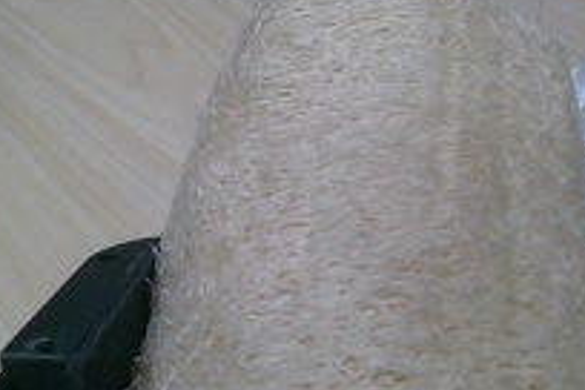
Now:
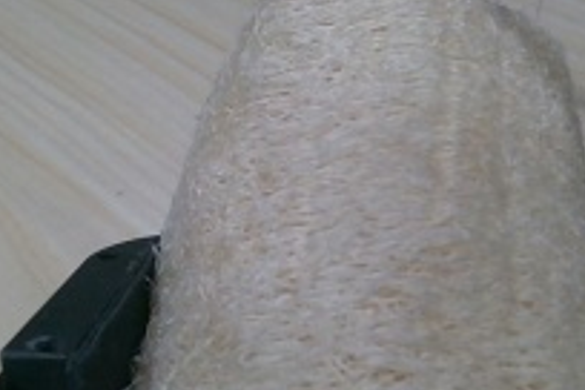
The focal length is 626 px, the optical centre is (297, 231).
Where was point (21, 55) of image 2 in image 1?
out of view
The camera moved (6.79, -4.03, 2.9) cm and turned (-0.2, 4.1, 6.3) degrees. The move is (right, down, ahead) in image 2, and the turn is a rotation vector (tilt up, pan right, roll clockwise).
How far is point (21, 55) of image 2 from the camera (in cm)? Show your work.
In image 1: out of view, so can't triangulate
Estimated depth ≈ 24.1 cm
